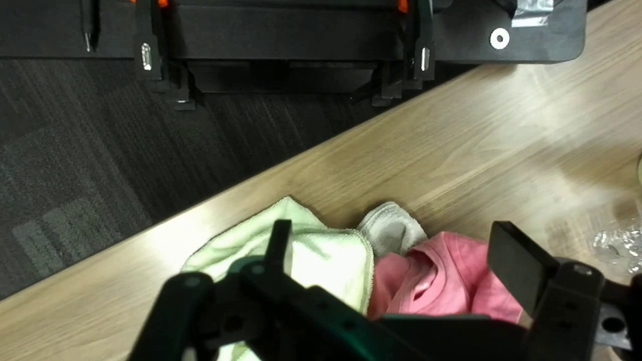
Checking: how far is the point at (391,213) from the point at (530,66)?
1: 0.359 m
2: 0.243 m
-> 2
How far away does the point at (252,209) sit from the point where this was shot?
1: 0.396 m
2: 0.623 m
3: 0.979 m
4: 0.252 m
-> 1
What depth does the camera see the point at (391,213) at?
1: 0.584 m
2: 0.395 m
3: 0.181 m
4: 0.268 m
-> 2
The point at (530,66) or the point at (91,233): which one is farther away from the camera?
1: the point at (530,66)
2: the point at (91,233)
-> 2
